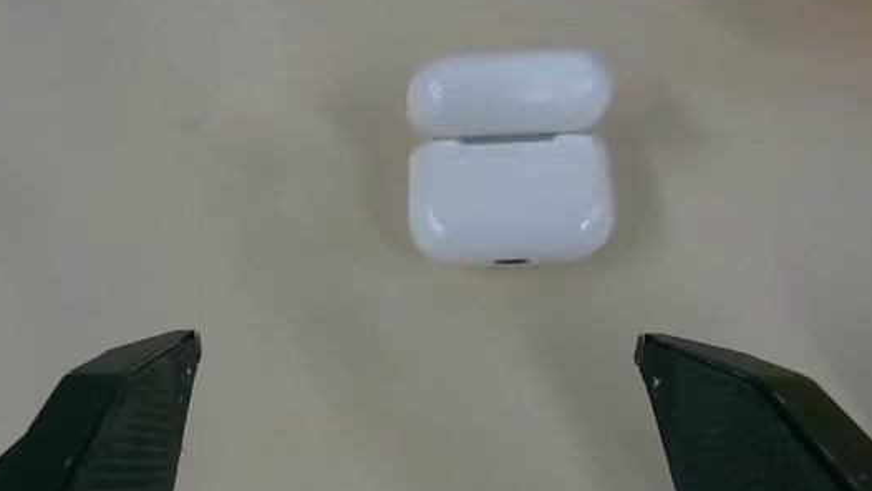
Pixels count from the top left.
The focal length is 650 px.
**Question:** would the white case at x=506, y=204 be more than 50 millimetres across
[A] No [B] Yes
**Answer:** A

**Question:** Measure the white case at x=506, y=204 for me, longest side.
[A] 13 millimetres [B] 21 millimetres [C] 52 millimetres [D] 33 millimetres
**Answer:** C

